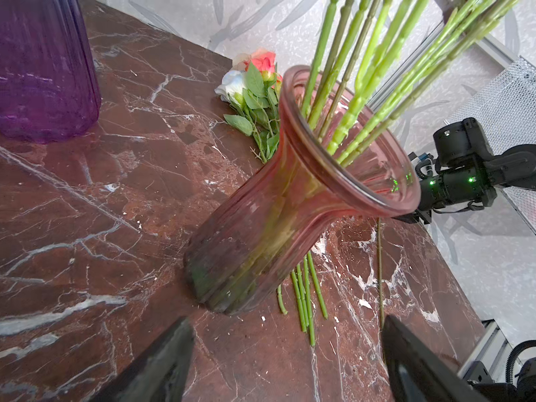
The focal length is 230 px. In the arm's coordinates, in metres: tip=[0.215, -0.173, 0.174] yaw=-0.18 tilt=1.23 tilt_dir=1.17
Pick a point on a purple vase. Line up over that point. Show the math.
Purple vase: pixel (29, 69)
Going straight down, the gripper lands at: (183, 371)
Gap right in the picture: about -0.190 m
Gap up in the picture: about 0.175 m
Picture right, in the arm's axes = (cos(yaw), sin(yaw)) = (cos(-0.18), sin(-0.18)) = (0.984, -0.179)
Picture up, in the arm's axes = (-sin(yaw), cos(yaw)) = (0.179, 0.984)
Move = gap right * picture right + gap up * picture up = -0.190 * (0.984, -0.179) + 0.175 * (0.179, 0.984) = (-0.156, 0.206) m
New position = tip + move = (0.215, -0.173) + (-0.156, 0.206) = (0.059, 0.033) m
Length of the move = sqrt((-0.156)^2 + 0.206^2) = 0.258 m
Lined up to begin with (within 0.02 m)? 0.258 >= 0.02, so no
